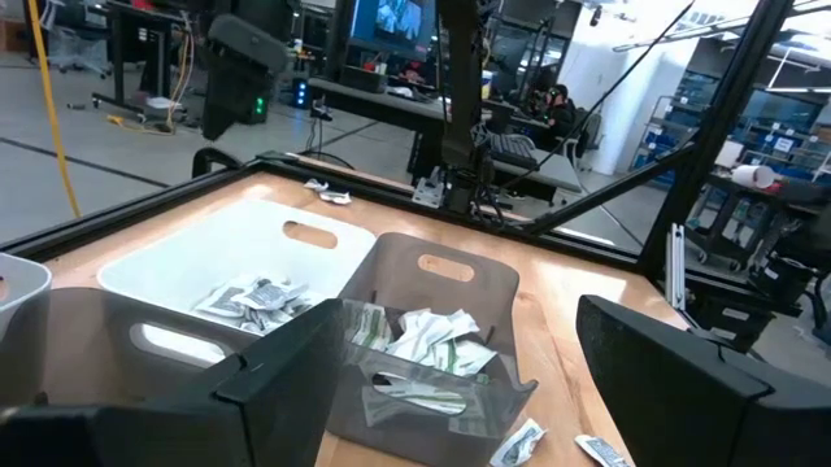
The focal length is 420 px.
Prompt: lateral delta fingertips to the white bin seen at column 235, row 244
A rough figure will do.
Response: I'd say 19cm to the left.

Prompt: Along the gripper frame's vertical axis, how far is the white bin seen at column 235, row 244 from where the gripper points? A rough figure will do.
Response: Go 9cm down.

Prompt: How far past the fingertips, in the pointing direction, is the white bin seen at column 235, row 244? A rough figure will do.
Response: Roughly 28cm ahead of the tips.

